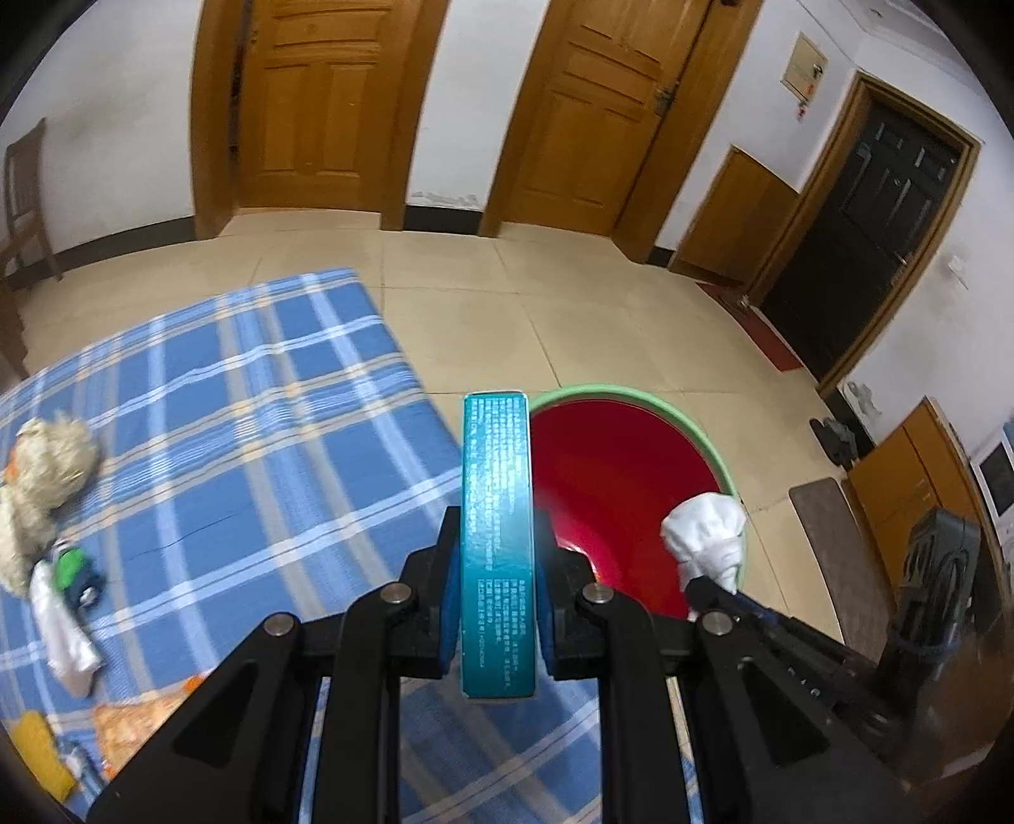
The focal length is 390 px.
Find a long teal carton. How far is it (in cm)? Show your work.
Location: (498, 544)
Edge pixels: (461, 545), (533, 545)
Size in pixels = 533 - 461 = 72 px
True size ≈ 1.9 cm
Depth = focal length · true size / size in pixels = 390 · 1.9 / 72 = 10.3 cm
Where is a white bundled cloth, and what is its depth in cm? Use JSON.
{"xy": [702, 533], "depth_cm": 19.1}
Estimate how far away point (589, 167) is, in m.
1.71
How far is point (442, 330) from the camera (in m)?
1.18
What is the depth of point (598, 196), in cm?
187.8
